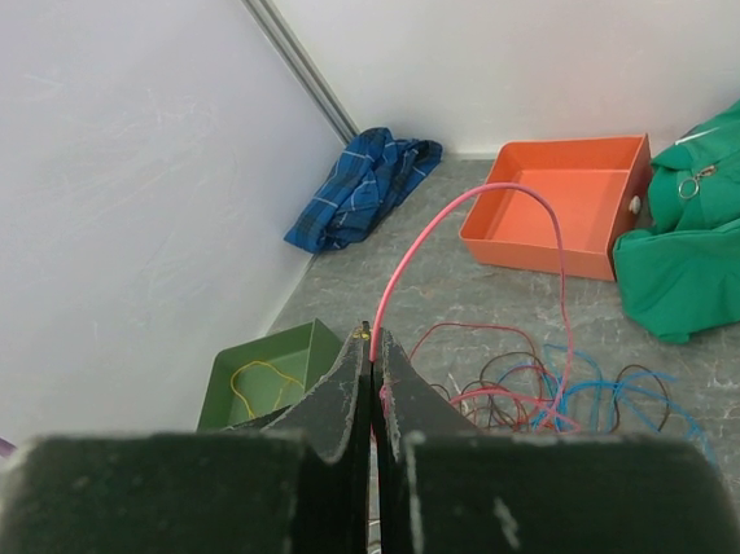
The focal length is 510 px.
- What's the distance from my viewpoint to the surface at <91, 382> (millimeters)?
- 739 millimeters
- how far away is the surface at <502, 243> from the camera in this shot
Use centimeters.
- 63.5 centimeters
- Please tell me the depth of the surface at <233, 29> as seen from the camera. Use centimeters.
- 80.7 centimeters
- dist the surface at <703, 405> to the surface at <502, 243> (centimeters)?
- 27.6 centimeters
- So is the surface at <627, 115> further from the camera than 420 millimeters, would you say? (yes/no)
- Yes
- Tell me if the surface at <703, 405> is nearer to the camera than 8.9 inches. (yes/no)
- No
